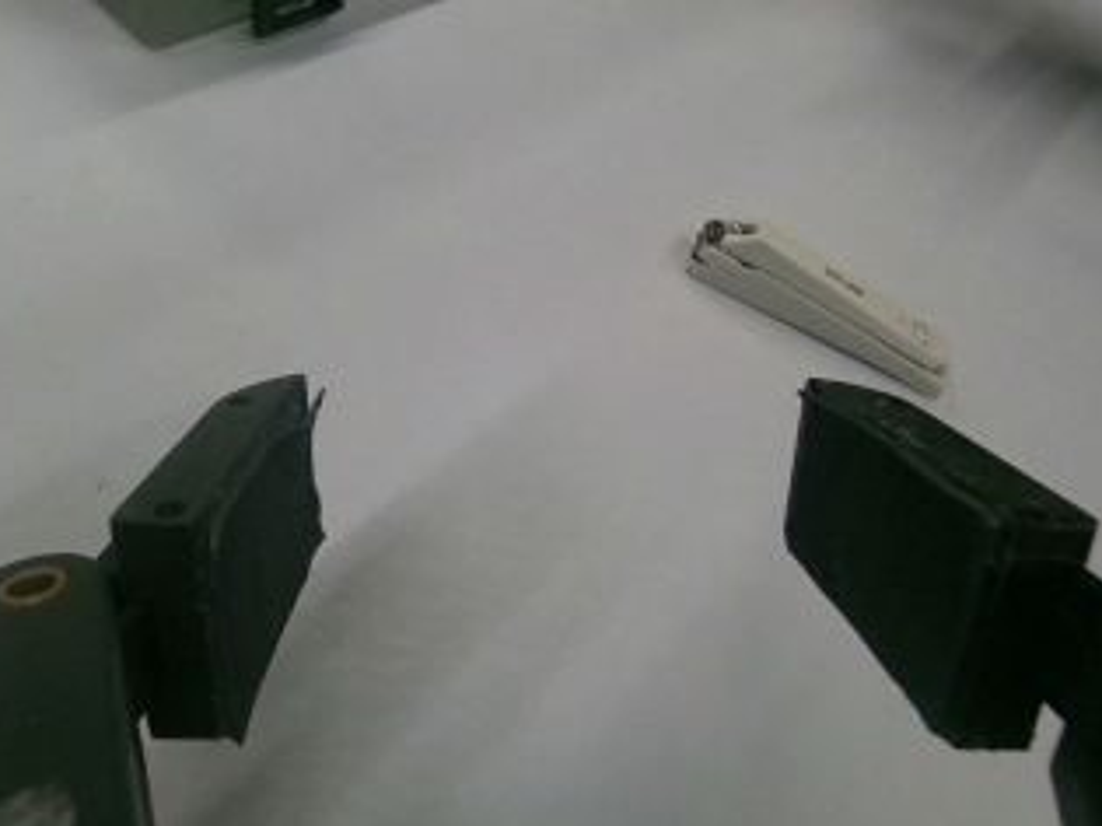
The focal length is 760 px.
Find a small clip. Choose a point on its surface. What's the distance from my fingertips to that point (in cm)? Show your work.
Where the fingertips would meet: at (544, 463), depth ≈ 11.2 cm
Small clip: at (750, 260), depth ≈ 17.8 cm
Ahead = object depth - fingertip depth = 17.8 - 11.2 = 6.6 cm
Right of the fingertips ≈ 5.5 cm
Down from the fingertips ≈ -4.4 cm
Total distance = √(ahead² + right² + down²) = √(6.6² + 5.5² + (-4.4)²) = 9.7 cm
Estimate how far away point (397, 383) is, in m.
0.15
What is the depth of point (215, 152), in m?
0.17
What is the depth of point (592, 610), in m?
0.14
